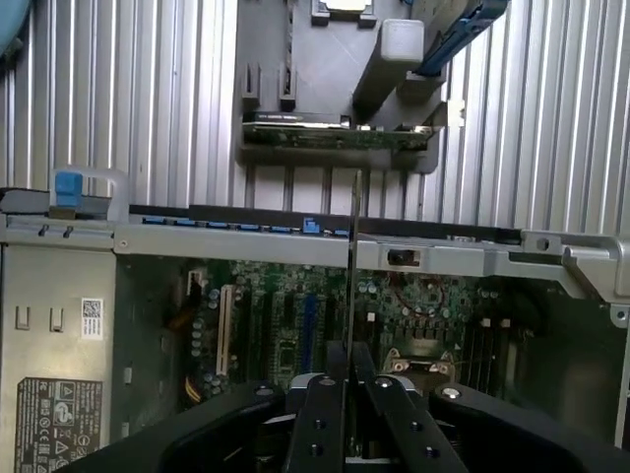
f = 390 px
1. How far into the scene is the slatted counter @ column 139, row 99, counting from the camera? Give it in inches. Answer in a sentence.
The camera sees the slatted counter @ column 139, row 99 at a depth of 15.2 in.
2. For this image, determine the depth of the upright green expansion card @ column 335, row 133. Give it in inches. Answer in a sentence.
Relative to the camera, the upright green expansion card @ column 335, row 133 sits at a depth of 12.8 in.
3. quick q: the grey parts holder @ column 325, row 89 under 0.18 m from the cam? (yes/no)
no
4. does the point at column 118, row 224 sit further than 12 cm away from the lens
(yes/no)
yes
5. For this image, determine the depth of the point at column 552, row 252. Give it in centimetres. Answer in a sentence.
The distance from the camera to the point at column 552, row 252 is 25.4 cm.
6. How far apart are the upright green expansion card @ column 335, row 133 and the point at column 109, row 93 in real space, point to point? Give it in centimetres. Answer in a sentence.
The Euclidean distance from the upright green expansion card @ column 335, row 133 to the point at column 109, row 93 measures 23.7 cm.
